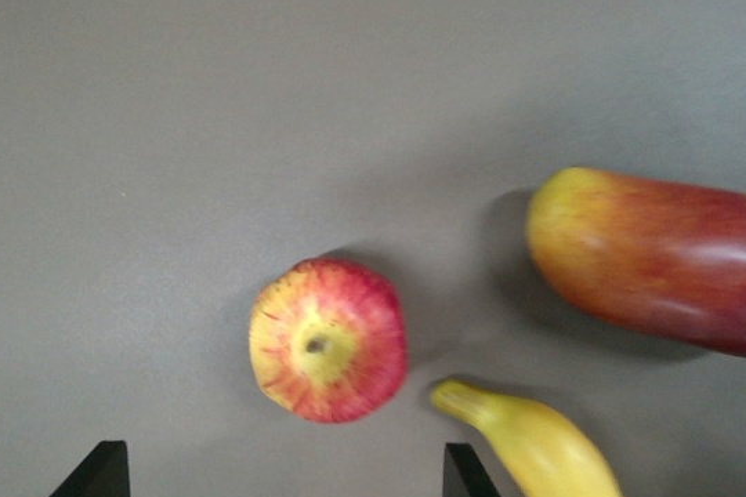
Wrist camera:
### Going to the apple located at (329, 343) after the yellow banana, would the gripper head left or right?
Left.

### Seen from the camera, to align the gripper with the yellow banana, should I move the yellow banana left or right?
Left.

